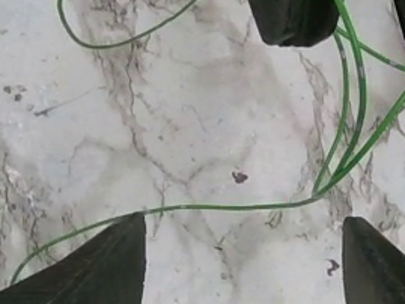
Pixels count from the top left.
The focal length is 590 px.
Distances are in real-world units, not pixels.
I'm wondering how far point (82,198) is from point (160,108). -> 7.1 centimetres
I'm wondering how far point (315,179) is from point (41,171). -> 16.5 centimetres
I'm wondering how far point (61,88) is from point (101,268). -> 26.7 centimetres
